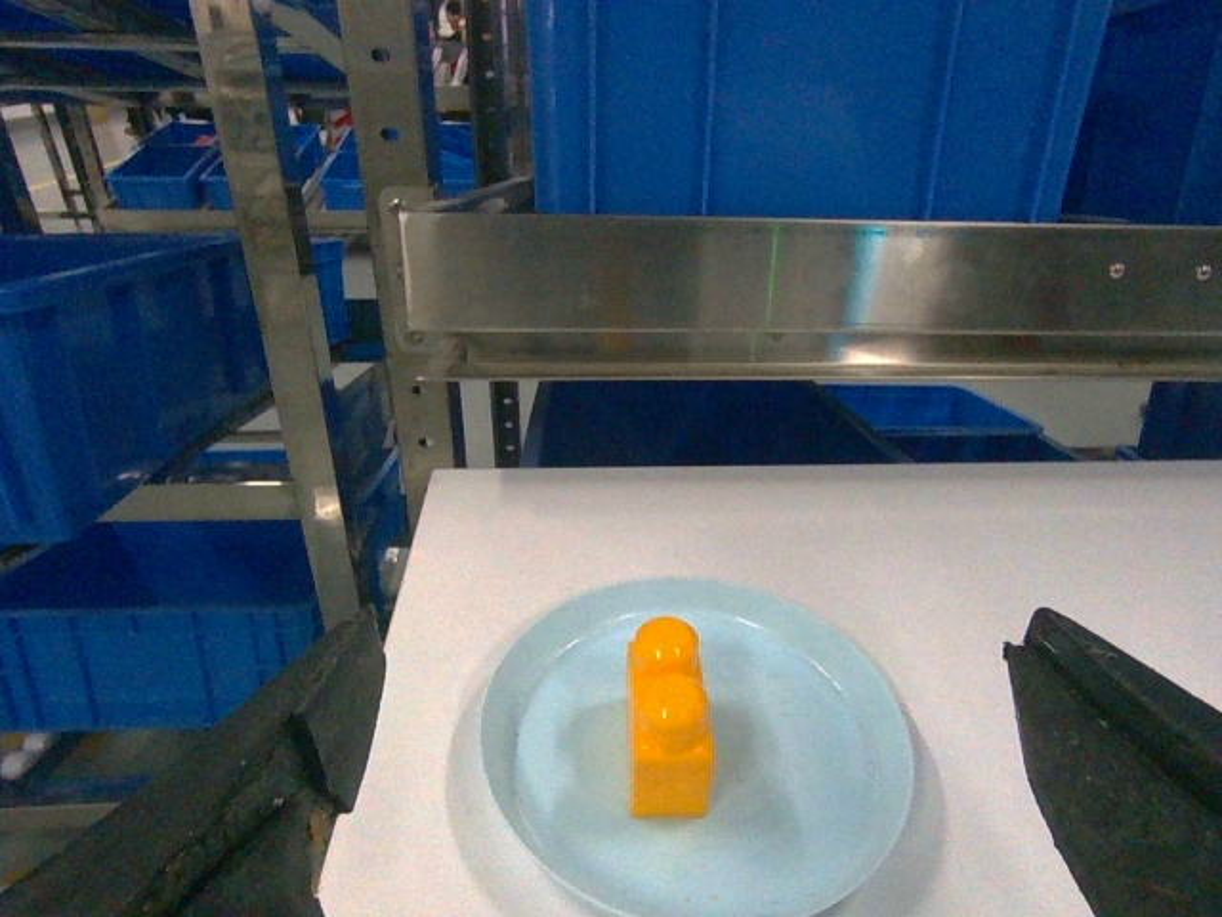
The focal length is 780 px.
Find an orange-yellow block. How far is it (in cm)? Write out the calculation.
Position in the image: (669, 702)
Edge pixels: (669, 617), (672, 816)
Size in pixels = √((672 − 669)² + (816 − 617)²) = 199 px
Real size ≈ 7.7 cm
Distance from the camera = focal length × real size / size in pixels = 780 × 7.7 / 199 = 30.2 cm
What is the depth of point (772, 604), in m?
0.40
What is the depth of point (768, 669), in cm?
37.6
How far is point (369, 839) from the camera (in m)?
0.29
